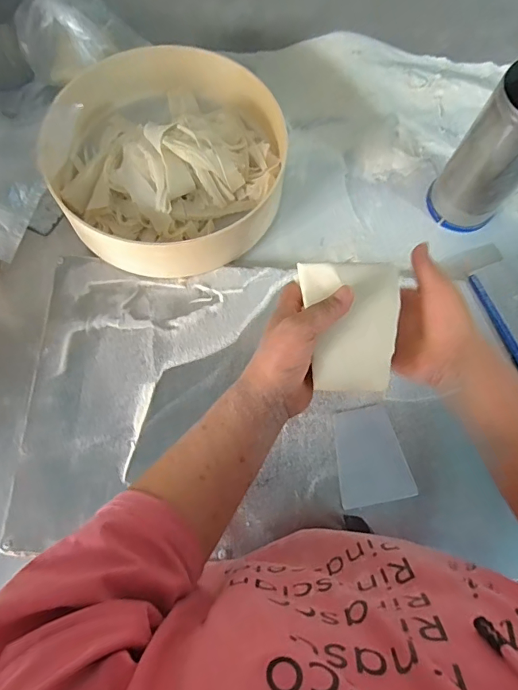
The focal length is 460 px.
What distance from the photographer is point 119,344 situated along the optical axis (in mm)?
548

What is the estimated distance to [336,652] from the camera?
0.227m

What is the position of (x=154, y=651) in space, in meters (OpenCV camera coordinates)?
(-0.054, 0.159, 0.237)

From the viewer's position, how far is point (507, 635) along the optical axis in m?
0.233

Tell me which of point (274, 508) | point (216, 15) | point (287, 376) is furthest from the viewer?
point (216, 15)

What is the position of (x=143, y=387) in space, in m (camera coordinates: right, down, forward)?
(-0.136, 0.050, 0.536)

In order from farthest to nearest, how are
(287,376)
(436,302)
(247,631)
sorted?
1. (436,302)
2. (287,376)
3. (247,631)

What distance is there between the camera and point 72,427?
0.520 m

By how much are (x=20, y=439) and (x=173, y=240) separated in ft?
0.957

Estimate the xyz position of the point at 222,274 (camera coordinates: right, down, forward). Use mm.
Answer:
(-46, -89, 576)

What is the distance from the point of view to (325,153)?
64.3 cm

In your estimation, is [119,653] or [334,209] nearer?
[119,653]

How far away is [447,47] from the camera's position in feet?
2.185

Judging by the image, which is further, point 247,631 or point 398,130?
point 398,130

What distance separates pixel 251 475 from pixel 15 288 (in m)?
0.417

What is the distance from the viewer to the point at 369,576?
32.9 cm

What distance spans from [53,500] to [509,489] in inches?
17.60

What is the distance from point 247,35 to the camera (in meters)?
0.645

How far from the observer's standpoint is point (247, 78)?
59.4 cm

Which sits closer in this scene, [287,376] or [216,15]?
[287,376]

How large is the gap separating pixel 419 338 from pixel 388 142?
1.221 ft

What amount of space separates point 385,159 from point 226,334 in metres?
0.342

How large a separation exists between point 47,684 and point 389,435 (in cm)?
40.6
